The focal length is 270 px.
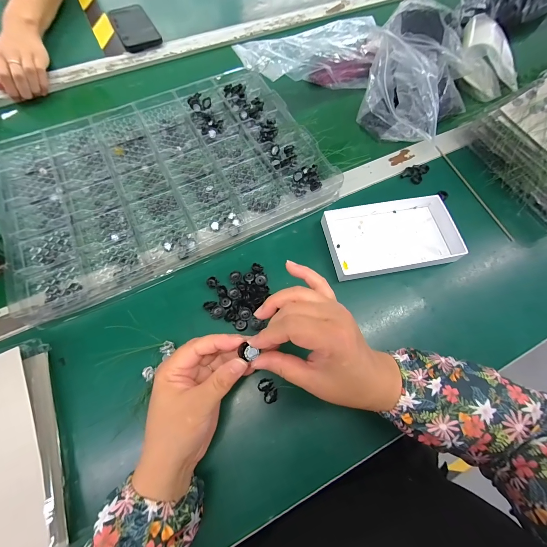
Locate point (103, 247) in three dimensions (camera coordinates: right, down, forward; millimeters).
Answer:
(-224, -34, 351)

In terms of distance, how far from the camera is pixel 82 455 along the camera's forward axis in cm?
28.8

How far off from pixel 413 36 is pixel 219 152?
396mm

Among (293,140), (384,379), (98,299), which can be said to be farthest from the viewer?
(293,140)

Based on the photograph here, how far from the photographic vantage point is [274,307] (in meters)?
0.235

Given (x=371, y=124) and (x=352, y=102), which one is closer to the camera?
(x=371, y=124)

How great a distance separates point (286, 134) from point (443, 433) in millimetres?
436

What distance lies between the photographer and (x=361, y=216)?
15.78 inches

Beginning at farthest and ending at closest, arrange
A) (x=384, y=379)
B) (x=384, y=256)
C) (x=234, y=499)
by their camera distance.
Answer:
(x=384, y=256) > (x=234, y=499) > (x=384, y=379)

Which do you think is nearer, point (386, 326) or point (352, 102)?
point (386, 326)

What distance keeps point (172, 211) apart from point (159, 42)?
437mm

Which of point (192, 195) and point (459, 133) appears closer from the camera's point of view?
point (192, 195)

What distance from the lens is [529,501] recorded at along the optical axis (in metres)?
0.211

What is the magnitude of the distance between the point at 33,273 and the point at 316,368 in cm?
36.0

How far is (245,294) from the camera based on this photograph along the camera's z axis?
0.341m

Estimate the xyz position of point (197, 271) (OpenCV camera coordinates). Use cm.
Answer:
(-10.2, -0.2, 35.7)

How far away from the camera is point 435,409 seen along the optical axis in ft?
0.739

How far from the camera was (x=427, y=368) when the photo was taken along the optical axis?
0.242 metres

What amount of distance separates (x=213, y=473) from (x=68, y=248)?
0.328m

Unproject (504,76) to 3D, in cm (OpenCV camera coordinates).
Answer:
(42.3, -36.1, 48.7)

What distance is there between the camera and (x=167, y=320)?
1.105 ft

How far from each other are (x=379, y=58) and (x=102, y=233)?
490 mm

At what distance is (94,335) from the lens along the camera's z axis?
1.050 feet
